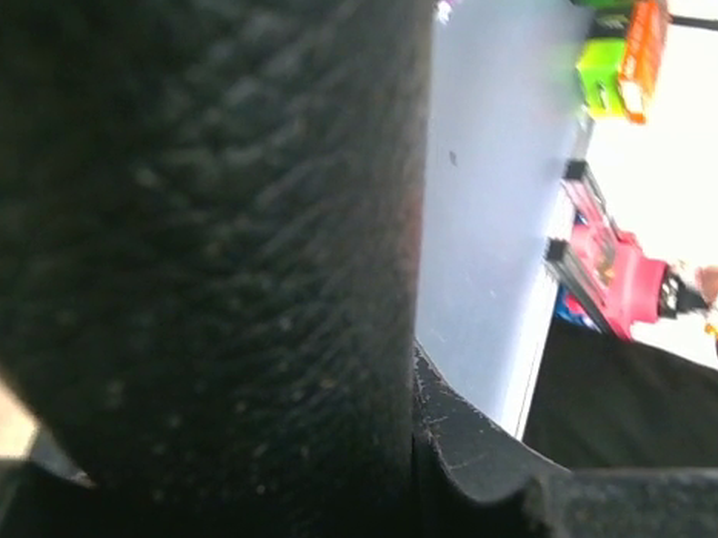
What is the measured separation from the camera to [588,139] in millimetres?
853

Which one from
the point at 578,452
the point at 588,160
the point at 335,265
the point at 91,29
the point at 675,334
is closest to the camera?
the point at 91,29

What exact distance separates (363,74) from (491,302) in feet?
1.975

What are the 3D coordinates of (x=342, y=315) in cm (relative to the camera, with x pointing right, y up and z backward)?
(-0.2, -0.5, -6.8)

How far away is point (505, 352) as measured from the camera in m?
0.690

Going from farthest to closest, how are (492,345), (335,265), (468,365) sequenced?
(492,345) → (468,365) → (335,265)

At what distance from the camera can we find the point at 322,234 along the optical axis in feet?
0.202

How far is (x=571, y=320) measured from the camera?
1.045m

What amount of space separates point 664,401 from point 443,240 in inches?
25.47

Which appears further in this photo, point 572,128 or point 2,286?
point 572,128

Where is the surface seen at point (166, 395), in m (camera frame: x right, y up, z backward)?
(-0.019, -0.013, -0.062)

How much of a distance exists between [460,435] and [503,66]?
568mm

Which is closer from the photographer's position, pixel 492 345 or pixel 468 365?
pixel 468 365

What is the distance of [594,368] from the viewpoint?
3.330 feet

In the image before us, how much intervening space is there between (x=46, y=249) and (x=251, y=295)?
1.8cm

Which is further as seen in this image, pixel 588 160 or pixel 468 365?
pixel 588 160

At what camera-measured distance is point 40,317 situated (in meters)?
0.054

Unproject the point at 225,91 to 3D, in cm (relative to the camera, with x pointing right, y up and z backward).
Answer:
(-1.1, 1.5, -5.0)

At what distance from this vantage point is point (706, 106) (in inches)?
72.74

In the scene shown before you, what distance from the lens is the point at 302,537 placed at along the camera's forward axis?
0.257 feet

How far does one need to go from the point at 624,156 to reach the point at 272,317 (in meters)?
1.058

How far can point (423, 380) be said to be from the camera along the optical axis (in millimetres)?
109

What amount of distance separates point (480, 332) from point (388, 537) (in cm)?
55.1
